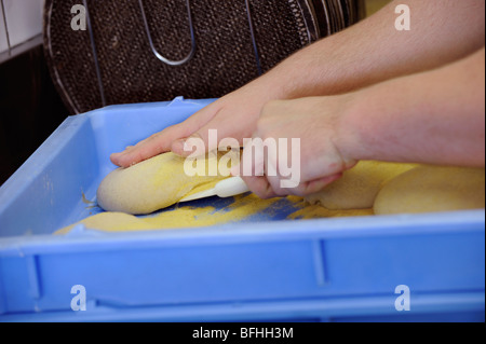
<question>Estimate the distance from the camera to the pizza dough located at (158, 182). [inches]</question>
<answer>39.6</answer>
